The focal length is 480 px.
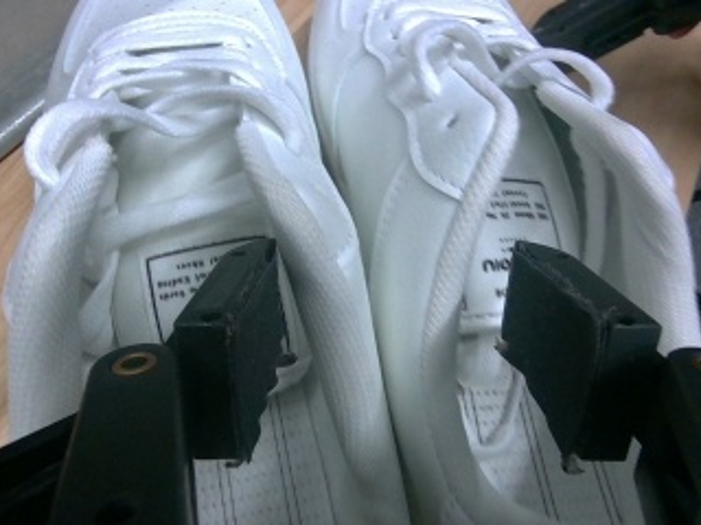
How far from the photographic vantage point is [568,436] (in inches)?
3.07

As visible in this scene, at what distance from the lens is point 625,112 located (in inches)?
10.01

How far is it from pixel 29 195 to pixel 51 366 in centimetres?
12.8

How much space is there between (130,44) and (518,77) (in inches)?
4.90

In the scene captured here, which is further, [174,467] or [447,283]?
[447,283]

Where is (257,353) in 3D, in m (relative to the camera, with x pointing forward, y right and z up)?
(0.083, -0.016, -0.016)

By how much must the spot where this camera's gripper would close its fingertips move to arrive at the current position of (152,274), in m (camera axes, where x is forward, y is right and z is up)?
(0.030, -0.069, 0.004)

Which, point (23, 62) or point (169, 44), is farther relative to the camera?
point (23, 62)

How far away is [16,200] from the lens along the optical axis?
19.6cm

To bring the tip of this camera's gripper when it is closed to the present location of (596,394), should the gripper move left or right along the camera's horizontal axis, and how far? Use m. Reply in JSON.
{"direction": "right", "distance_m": 0.029}

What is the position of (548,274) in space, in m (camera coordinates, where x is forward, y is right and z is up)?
(0.087, 0.036, -0.002)

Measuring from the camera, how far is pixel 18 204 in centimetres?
19.6

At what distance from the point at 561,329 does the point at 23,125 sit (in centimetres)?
22.9

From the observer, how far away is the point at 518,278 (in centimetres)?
9.6

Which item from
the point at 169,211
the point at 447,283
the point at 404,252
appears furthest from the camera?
the point at 169,211

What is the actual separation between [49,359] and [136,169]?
66 millimetres

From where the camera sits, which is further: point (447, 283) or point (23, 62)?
point (23, 62)

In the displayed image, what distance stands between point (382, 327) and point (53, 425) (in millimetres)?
64

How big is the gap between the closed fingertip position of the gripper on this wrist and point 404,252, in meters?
0.014

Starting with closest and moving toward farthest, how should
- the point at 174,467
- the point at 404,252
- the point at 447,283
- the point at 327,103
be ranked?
the point at 174,467 < the point at 447,283 < the point at 404,252 < the point at 327,103

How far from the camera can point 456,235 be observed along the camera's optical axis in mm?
96

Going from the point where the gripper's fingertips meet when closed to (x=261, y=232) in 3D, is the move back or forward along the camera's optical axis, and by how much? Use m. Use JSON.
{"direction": "forward", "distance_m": 0.039}

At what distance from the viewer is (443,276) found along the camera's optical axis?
0.095m

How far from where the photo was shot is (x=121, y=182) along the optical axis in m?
0.144

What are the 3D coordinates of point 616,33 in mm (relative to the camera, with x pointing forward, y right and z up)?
(195, 110, 95)

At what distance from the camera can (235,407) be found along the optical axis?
0.073m
